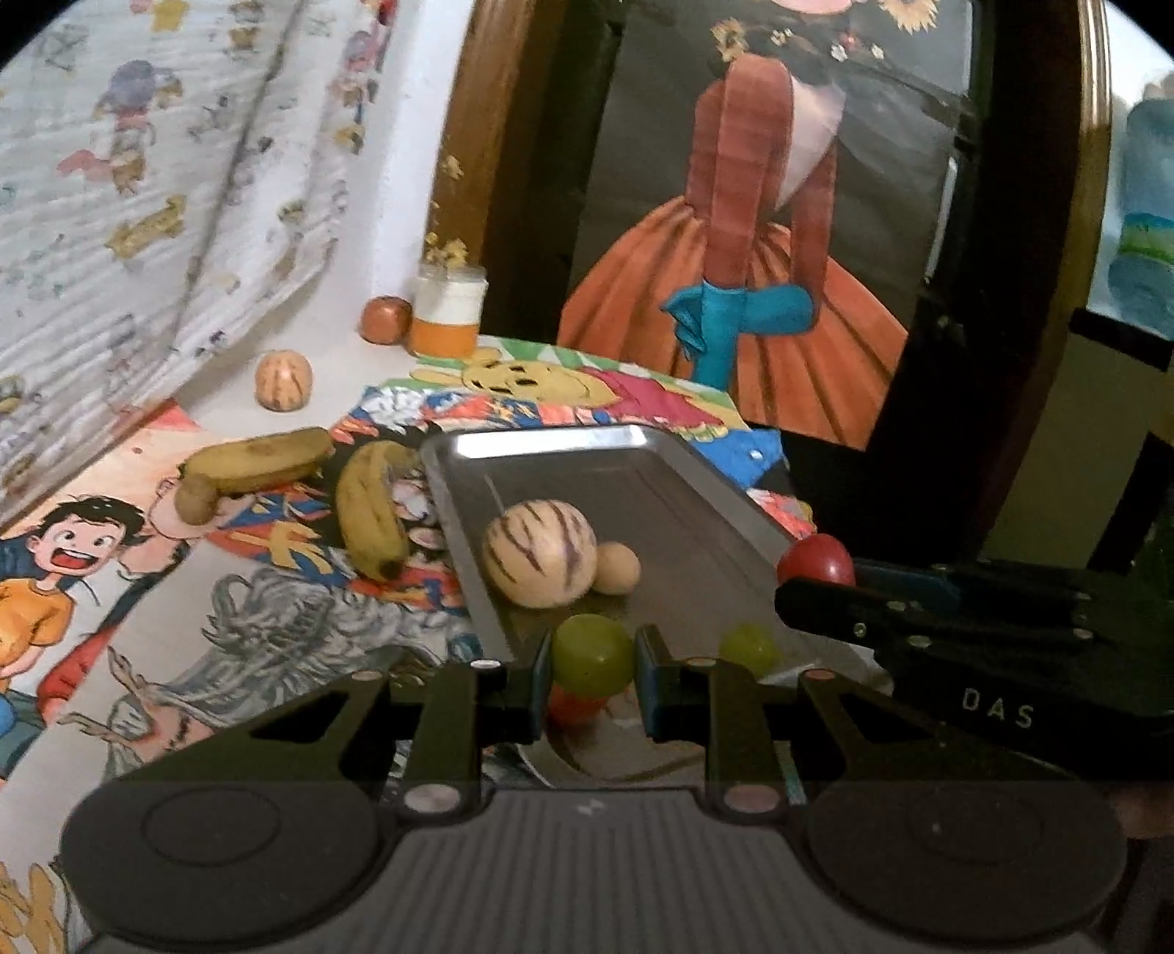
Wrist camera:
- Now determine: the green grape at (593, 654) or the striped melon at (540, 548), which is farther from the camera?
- the striped melon
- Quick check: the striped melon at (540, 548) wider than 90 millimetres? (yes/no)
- no
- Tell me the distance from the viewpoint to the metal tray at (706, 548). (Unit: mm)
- 330 millimetres
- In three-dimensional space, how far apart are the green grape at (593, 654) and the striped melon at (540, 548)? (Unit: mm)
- 100 millimetres
